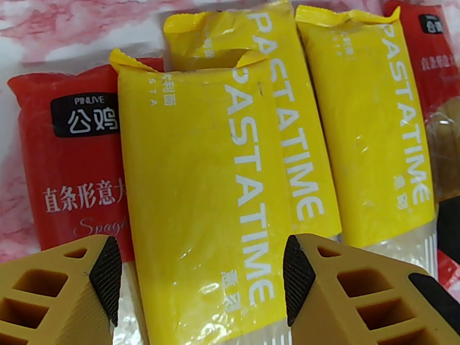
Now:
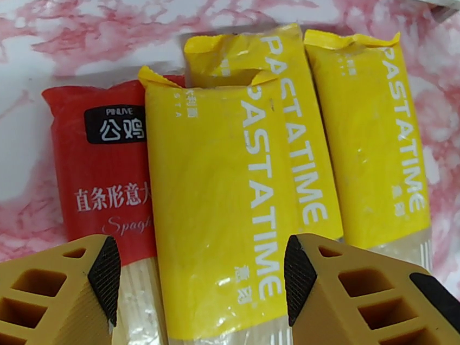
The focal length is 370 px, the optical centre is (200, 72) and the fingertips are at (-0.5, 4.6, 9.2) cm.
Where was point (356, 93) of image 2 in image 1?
[354, 74]
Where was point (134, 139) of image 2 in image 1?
[106, 130]
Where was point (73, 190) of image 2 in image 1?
[41, 189]
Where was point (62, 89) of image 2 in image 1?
[27, 77]
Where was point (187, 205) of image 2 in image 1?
[166, 204]
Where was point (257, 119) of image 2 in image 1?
[244, 105]
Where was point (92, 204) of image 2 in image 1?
[61, 205]
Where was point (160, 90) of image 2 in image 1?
[133, 75]
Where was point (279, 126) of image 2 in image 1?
[269, 112]
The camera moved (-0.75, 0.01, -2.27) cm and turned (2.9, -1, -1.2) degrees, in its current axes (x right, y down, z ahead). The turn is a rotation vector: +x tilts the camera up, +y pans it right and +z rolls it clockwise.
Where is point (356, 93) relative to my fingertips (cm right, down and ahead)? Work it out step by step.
In image 1: (354, 74)
Lens distortion: small
Corrected for the turn = (354, 74) rotated by (-2.9, 1, 1.2) degrees = (362, 96)
Disparity in x = 362 − 356 = 6 px, too small to triangulate
Depth by eye ≈ 23.8 cm
Right of the camera ≈ 10.8 cm
Down from the camera ≈ 1.5 cm
From the fingertips = (right, down, depth) − fingertips = (10.8, 1.5, 23.8) − (-0.5, 4.6, 9.2) = (11.3, -3.1, 14.6) cm
Between the fingers? no
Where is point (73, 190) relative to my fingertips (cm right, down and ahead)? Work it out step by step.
In image 1: (41, 189)
Lens distortion: too large to triangulate
Depth by eye ≈ 17.7 cm
Right of the camera ≈ -6.6 cm
Down from the camera ≈ 6.2 cm
From the fingertips = (right, down, depth) − fingertips = (-6.6, 6.2, 17.7) − (-0.5, 4.6, 9.2) = (-6.1, 1.6, 8.5) cm
Between the fingers? no
